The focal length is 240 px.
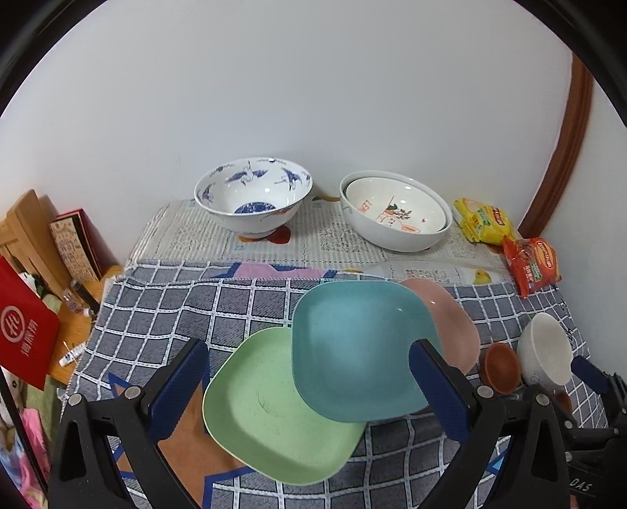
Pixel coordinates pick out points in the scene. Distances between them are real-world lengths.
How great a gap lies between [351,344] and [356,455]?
0.375 feet

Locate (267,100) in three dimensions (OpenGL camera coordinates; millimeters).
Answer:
(-72, 295, -330)

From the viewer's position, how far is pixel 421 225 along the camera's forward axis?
40.4 centimetres

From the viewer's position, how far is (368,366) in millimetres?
217

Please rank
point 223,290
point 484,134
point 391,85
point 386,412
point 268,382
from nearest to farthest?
point 386,412 < point 268,382 < point 223,290 < point 391,85 < point 484,134

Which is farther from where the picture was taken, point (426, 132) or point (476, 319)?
point (426, 132)

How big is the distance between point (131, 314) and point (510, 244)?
64.6cm

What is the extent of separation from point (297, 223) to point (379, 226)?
15.2cm

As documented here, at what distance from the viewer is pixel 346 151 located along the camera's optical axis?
0.409 meters

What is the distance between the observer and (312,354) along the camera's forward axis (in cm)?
22.2

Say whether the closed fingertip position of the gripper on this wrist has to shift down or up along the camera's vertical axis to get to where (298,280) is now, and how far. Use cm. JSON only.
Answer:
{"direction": "up", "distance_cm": 2.4}

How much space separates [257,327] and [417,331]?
0.572ft

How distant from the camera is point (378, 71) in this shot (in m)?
0.293

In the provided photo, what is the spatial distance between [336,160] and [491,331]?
0.398 m

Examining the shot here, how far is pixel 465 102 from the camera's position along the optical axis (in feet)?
1.027

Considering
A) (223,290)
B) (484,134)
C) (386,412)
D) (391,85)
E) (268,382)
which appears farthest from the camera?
(484,134)

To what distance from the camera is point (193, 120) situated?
33.8cm

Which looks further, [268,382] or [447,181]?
[447,181]

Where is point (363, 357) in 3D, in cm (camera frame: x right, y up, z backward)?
(5.3, -8.4, -22.4)

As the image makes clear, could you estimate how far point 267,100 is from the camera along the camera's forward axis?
1.089 feet

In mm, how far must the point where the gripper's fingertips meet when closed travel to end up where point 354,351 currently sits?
117

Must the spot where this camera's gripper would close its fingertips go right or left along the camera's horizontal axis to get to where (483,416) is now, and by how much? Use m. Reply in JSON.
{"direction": "right", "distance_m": 0.054}

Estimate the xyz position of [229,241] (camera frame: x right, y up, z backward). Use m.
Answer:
(-0.128, 0.049, -0.368)

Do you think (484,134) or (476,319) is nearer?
(476,319)

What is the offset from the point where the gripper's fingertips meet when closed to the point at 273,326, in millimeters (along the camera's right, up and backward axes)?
(-41, -27, -141)

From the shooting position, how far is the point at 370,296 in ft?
0.833

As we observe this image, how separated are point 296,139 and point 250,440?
450 millimetres
